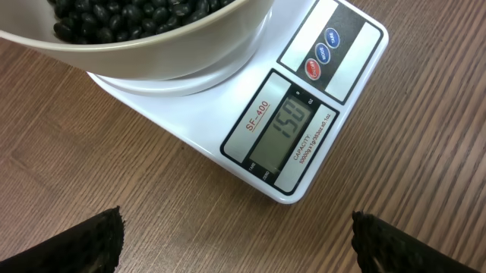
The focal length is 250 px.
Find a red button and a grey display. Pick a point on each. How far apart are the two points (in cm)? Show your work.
Red button: pixel (311, 68), depth: about 17.2 cm
Grey display: pixel (285, 130), depth: about 16.4 cm
Difference across the image: about 4.8 cm
Depth difference = 17.2 - 16.4 = 0.8 cm
Total distance = sqrt(difference across the image^2 + depth difference^2) = sqrt(4.8^2 + 0.8^2) = 4.9 cm
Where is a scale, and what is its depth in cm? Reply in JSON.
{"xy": [182, 114], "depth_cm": 16.2}
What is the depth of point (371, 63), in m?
0.176
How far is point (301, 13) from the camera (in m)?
0.176
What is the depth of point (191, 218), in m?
0.171
